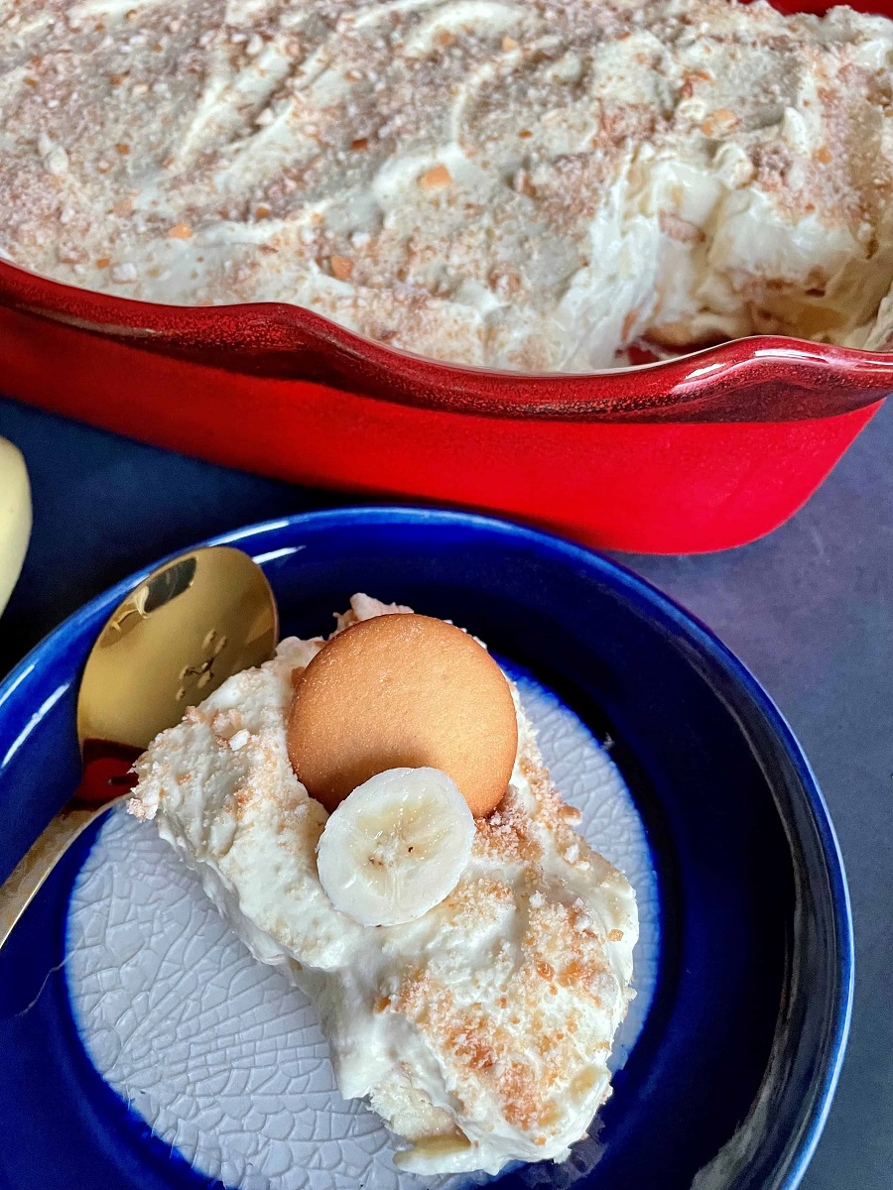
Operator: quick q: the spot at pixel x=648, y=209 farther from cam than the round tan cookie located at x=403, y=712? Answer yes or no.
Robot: yes
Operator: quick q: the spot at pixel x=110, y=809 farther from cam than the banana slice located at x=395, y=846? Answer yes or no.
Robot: yes
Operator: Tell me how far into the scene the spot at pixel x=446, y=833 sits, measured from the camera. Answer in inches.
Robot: roughly 10.0 in
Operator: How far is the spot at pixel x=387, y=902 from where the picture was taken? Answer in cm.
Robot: roughly 25.1 cm
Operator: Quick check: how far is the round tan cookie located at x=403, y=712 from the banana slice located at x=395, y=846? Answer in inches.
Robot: roughly 1.1 in
